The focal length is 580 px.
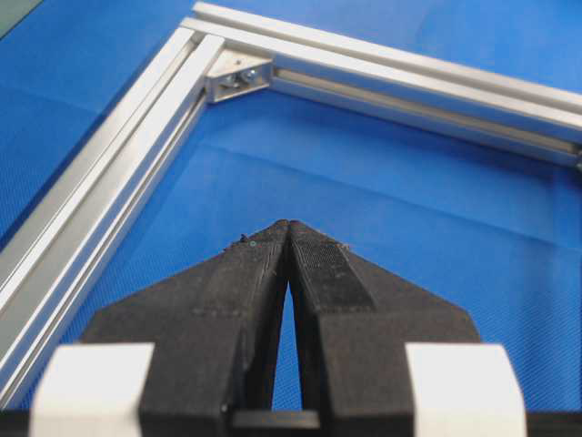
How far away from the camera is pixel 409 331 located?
0.074 metres

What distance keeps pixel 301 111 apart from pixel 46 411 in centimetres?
28.2

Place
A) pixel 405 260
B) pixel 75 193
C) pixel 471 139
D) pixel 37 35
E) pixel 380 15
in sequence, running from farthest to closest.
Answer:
pixel 380 15, pixel 37 35, pixel 471 139, pixel 405 260, pixel 75 193

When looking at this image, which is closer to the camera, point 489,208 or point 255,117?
point 489,208

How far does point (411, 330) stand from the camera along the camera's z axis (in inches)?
2.91

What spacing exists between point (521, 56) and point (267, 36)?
0.175m

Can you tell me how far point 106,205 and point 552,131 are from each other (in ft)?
0.762

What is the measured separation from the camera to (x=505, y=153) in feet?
1.057

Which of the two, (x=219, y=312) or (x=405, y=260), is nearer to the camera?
(x=219, y=312)

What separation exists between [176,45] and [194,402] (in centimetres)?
28.3

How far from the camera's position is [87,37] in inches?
14.20

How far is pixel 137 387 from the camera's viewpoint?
0.065 m

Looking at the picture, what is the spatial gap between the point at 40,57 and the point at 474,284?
0.906ft

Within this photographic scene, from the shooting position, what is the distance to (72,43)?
0.356m

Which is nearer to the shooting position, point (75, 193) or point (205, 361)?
point (205, 361)

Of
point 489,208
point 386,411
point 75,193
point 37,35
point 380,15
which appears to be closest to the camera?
point 386,411

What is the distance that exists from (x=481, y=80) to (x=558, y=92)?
0.043 m

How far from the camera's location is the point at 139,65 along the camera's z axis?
0.347 meters

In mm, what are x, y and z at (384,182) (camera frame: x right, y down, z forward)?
(54, -17, 302)

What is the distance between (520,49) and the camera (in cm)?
38.7

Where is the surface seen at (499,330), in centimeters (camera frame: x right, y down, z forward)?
(9.6, 5.1, 25.3)

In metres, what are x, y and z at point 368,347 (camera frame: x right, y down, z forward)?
(0.011, 0.016, 0.071)

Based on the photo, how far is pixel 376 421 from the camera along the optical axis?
0.206 ft
